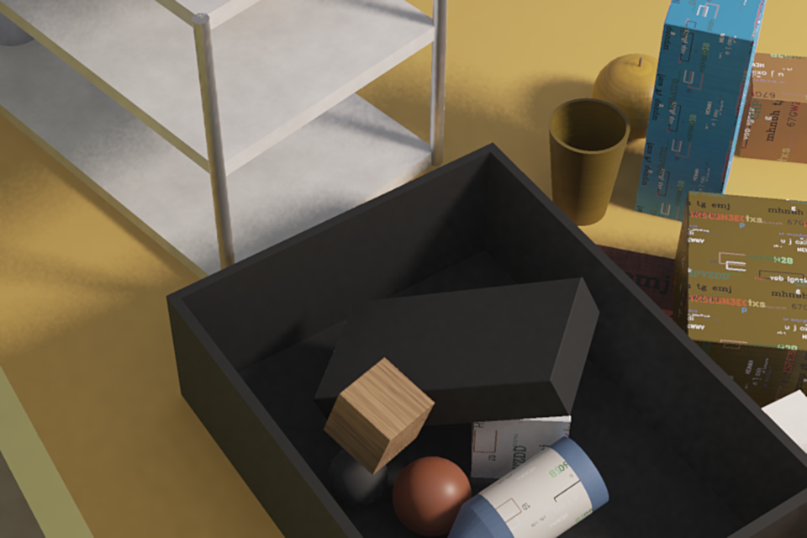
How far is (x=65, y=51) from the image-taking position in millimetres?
1370

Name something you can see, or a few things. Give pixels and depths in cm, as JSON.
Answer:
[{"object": "cup", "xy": [582, 170], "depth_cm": 140.0}, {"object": "box", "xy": [697, 101], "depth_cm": 136.1}]

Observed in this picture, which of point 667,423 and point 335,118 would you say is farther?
point 335,118

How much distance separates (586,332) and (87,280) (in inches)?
17.62

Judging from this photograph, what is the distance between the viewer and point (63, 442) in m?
1.30

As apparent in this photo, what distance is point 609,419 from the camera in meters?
1.32

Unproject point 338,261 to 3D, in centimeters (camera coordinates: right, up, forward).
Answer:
(-5.2, 0.6, 132.8)

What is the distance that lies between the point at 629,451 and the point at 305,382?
0.26 metres

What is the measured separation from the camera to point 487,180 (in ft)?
4.51

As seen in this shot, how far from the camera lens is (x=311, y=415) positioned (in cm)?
131.8

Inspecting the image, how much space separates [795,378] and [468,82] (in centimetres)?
47.0

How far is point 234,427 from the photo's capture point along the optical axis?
1237 mm

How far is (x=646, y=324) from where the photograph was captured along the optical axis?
125.2cm

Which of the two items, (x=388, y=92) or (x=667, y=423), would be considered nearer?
(x=667, y=423)

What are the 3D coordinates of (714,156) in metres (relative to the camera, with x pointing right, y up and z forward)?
(0.260, 0.094, 1.398)

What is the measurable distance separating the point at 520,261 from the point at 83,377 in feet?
1.21

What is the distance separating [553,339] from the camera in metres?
1.19

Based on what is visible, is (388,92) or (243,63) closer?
(243,63)
